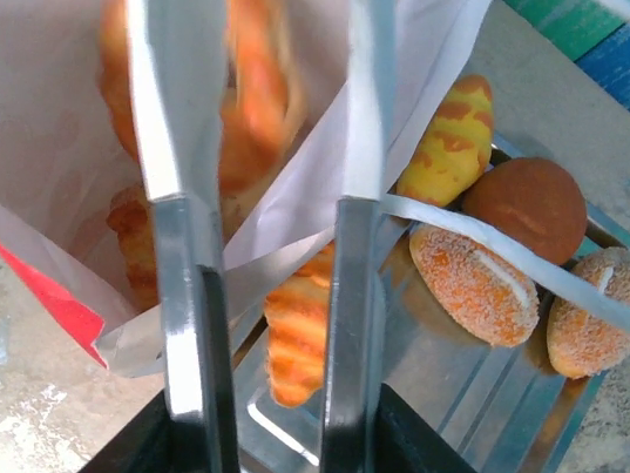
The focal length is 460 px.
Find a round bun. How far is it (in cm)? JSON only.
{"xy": [528, 197], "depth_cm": 34.4}
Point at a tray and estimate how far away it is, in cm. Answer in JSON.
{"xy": [499, 403], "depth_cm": 35.9}
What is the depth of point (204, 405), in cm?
8.2
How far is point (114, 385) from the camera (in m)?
0.328
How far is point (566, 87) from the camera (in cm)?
42.7
